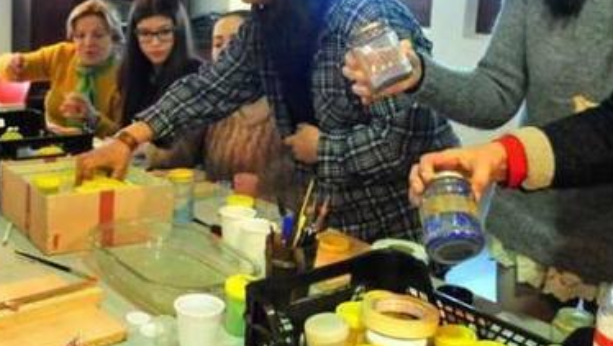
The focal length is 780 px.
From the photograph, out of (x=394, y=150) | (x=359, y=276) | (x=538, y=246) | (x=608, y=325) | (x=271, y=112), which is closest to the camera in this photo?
(x=608, y=325)

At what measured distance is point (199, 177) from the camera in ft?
7.59

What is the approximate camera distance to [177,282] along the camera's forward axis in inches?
58.6

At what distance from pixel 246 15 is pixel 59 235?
1.12 m

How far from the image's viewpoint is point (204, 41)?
5.28 m

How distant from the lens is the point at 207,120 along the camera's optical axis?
85.8 inches

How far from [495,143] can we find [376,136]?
68 centimetres

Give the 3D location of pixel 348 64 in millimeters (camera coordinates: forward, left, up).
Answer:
(1510, -78, 209)

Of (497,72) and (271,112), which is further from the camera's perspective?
(271,112)

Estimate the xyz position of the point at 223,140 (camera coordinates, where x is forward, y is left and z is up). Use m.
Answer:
(2.57, 0.28, 0.11)

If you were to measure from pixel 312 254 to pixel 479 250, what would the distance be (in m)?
0.41

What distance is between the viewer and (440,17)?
5.27 metres

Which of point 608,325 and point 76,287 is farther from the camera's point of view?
point 76,287

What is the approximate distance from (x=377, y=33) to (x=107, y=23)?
7.24ft

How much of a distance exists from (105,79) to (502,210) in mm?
2326

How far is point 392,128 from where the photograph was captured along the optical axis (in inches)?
75.6

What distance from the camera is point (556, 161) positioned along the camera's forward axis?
1226mm

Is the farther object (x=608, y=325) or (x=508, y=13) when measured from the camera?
(x=508, y=13)

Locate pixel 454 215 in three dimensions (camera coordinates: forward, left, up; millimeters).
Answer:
(1111, -204, -58)

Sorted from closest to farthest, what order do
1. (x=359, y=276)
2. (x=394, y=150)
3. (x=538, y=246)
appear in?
(x=359, y=276) < (x=538, y=246) < (x=394, y=150)

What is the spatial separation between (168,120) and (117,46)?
4.93 ft

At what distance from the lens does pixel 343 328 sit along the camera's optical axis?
1.09 m

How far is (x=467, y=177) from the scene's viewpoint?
119cm
